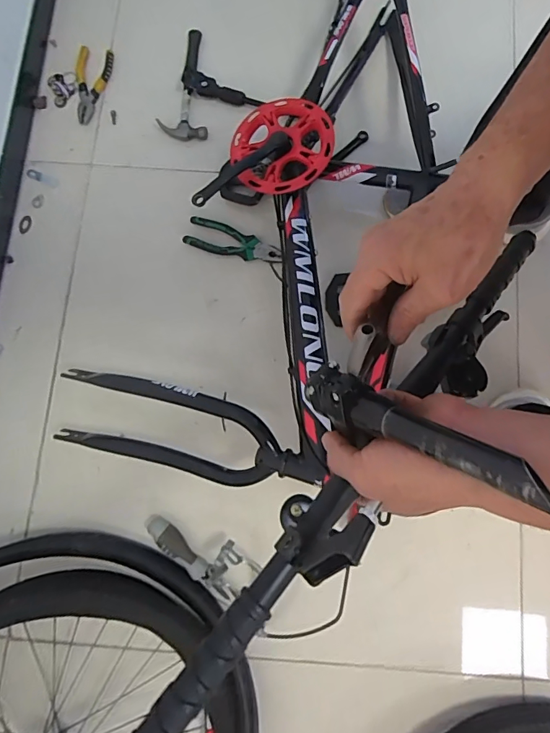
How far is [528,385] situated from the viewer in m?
0.72

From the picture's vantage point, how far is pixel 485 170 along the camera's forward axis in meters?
0.24

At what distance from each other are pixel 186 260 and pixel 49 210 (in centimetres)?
26.7

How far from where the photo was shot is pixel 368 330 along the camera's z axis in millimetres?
301

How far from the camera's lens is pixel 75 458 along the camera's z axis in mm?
785

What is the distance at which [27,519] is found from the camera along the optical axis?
2.593 ft

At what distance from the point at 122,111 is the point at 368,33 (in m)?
0.51

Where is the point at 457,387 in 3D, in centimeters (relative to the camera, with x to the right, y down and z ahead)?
(17.8, 1.8, 41.3)

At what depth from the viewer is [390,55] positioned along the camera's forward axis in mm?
750

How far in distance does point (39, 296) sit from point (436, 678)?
0.90 meters

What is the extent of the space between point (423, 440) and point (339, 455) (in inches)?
3.19

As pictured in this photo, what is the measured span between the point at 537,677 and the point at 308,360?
23.96 inches

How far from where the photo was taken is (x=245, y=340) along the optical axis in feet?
2.51

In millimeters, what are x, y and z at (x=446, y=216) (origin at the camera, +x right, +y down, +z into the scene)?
(108, -95, 253)

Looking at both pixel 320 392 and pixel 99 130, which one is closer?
pixel 320 392

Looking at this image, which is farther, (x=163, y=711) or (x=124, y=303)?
(x=124, y=303)

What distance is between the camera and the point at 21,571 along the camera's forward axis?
751 mm

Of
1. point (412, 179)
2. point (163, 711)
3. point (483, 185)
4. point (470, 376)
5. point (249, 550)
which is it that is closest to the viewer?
point (483, 185)

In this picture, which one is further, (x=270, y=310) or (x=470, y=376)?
(x=270, y=310)

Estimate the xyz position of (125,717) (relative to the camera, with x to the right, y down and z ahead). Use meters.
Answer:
(-0.201, 0.482, 0.736)

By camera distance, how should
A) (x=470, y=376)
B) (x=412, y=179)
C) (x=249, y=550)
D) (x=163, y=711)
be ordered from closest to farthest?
(x=163, y=711) < (x=470, y=376) < (x=412, y=179) < (x=249, y=550)

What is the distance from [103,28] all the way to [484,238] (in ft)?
3.13

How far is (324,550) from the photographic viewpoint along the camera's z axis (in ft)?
1.03
